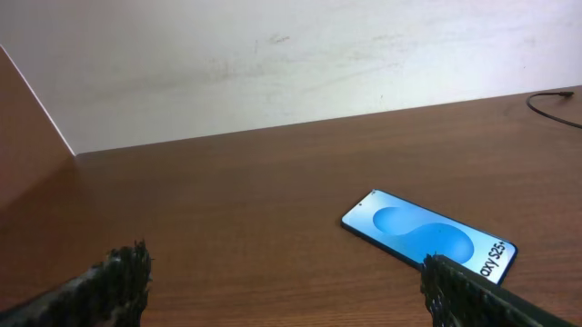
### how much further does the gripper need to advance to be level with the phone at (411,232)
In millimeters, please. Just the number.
181

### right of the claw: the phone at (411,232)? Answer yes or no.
yes

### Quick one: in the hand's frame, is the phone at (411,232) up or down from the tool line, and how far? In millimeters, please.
down 132

